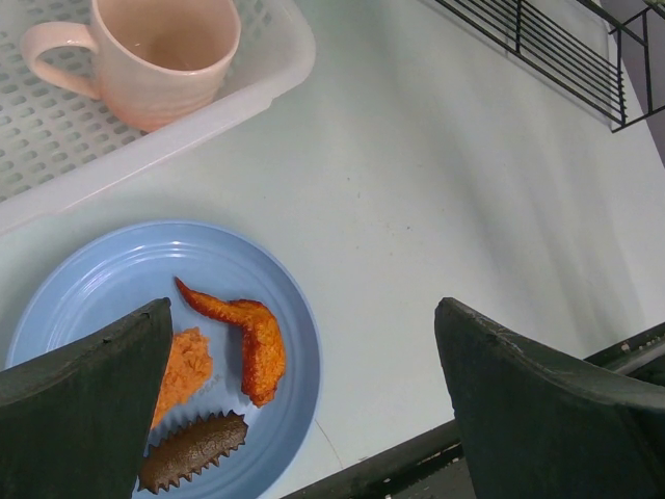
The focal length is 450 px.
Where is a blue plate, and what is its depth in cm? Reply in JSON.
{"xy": [118, 272], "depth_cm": 30.1}
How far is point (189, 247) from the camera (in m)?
0.32
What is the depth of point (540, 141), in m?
0.56
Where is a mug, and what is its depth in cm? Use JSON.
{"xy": [162, 44], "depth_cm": 34.8}
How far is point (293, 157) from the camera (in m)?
0.40
